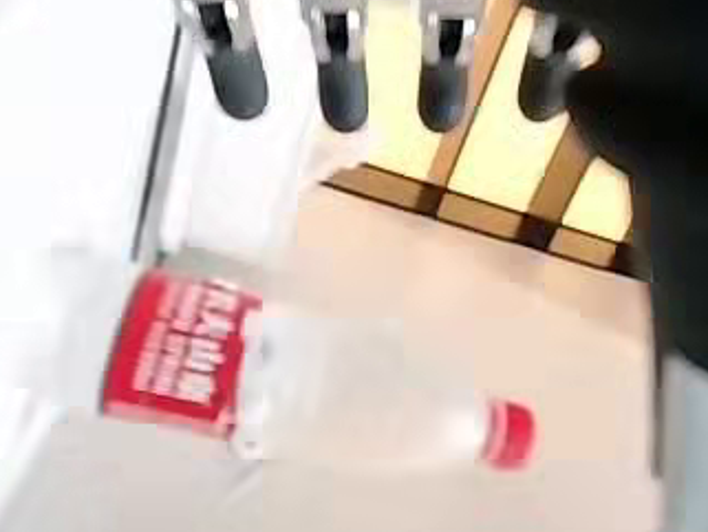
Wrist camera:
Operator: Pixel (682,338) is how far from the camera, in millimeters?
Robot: Approximately 68 mm.
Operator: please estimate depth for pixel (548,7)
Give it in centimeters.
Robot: I'd estimate 6.6 cm.
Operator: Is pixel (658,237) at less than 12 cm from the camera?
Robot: Yes.
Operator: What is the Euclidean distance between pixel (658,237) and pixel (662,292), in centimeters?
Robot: 0.6 cm or so.
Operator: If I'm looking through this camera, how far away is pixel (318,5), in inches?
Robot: Looks like 6.9 in.
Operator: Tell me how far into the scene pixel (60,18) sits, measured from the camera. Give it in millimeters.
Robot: About 248 mm.
